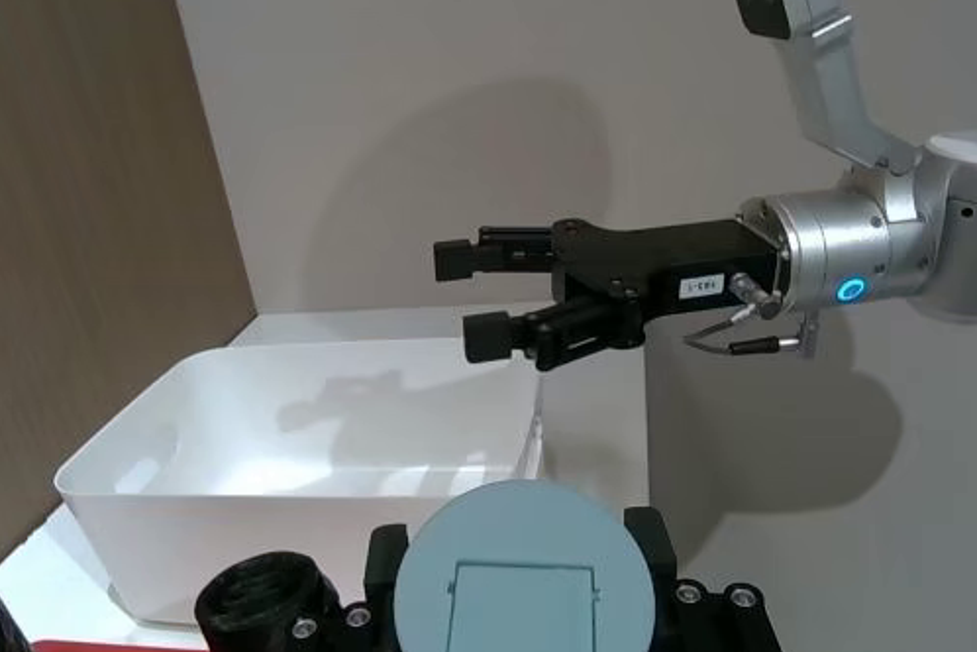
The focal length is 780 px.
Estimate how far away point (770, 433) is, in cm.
96.5
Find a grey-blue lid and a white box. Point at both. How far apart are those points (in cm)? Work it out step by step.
Grey-blue lid: pixel (524, 588), depth ≈ 15.4 cm
White box: pixel (289, 446), depth ≈ 64.9 cm
Difference in the image plane ≈ 18.6 cm
Depth difference = 64.9 − 15.4 = 49.5 cm
Distance = √(difference in the image plane² + depth difference²) = √(18.6² + 49.5²) = 52.9 cm
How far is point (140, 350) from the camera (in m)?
0.770
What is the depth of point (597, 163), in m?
0.853
